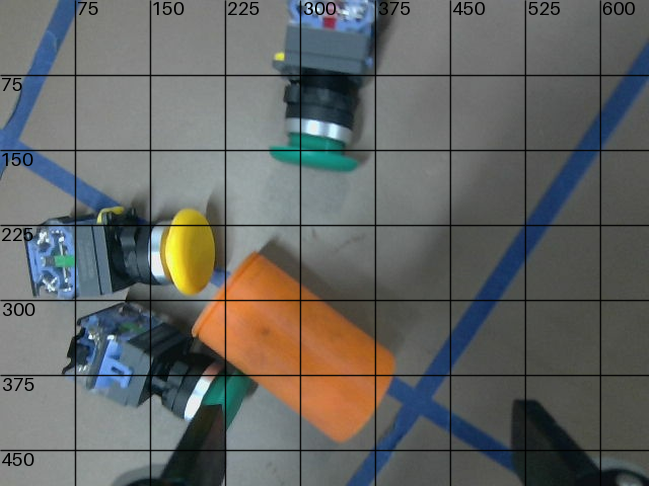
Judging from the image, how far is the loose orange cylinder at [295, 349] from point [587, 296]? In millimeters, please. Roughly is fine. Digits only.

140

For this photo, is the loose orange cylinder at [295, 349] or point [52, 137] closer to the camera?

loose orange cylinder at [295, 349]

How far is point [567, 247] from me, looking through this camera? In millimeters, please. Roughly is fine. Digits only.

218

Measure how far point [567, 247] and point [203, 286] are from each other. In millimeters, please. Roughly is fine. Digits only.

169

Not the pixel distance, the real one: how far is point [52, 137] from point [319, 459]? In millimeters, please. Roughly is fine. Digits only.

213

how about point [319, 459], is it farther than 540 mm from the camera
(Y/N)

N

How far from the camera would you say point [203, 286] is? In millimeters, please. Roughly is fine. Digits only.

216

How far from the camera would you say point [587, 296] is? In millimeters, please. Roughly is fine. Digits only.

221

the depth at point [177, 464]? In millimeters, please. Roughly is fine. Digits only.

113

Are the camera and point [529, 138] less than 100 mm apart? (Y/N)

N

